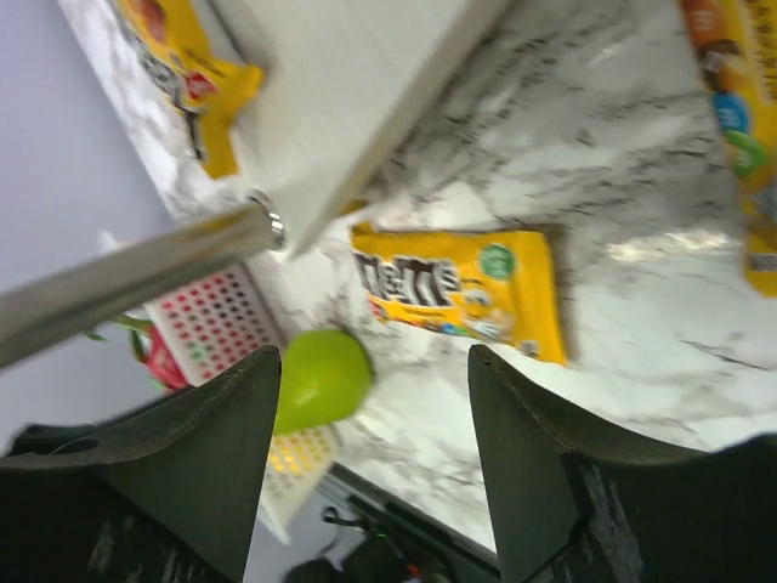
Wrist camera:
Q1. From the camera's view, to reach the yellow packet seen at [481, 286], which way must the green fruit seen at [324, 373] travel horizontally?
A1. right

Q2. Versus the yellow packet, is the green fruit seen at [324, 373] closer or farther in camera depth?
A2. farther

